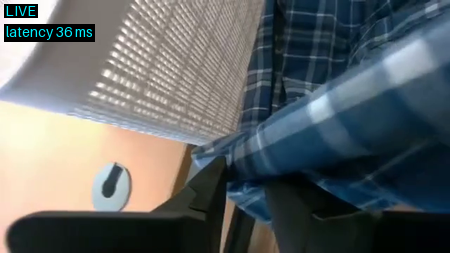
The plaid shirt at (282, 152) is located 3.5 cm from the end effector's fingertips.
